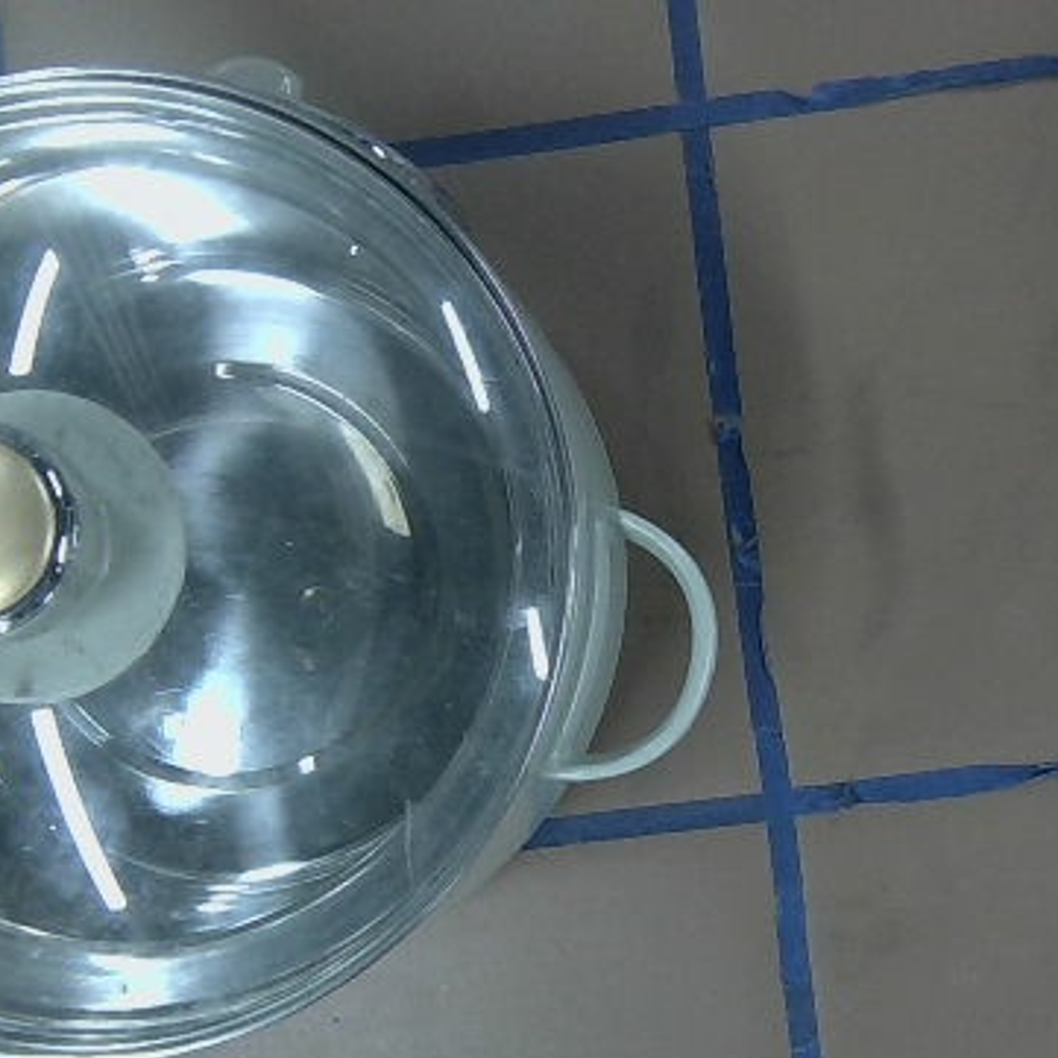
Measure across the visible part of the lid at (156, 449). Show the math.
True span ~ 24.5 cm
Edges: (156, 80), (156, 1050)
Span in pixels = 1050 - 80 = 970 px
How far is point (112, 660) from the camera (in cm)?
30.8
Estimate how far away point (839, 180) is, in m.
0.47
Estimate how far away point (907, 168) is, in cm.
46.6
